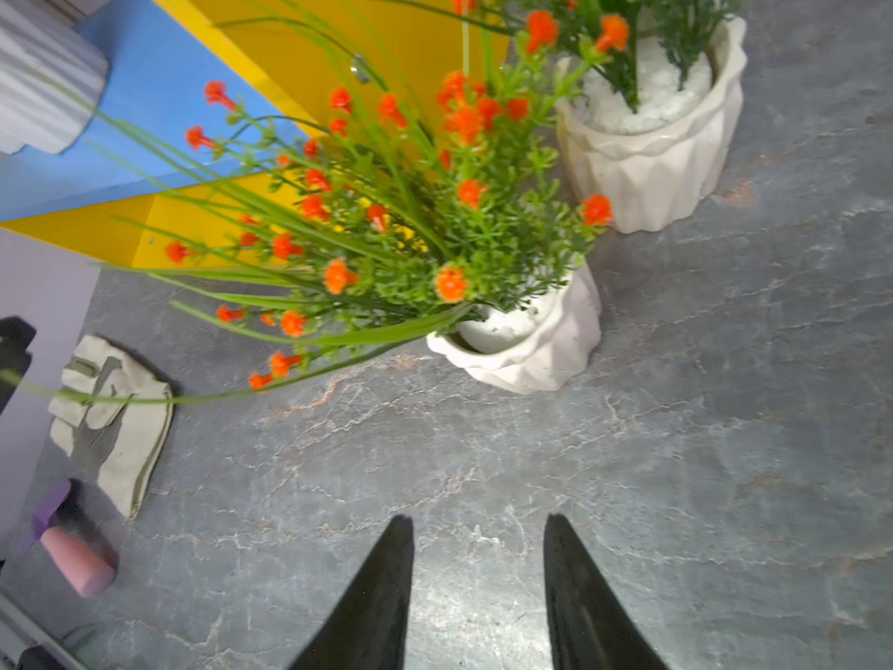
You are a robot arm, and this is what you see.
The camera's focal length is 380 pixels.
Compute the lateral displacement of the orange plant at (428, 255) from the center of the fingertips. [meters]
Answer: Left: 0.017 m
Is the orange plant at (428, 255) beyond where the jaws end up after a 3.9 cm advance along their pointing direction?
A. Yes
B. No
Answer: A.
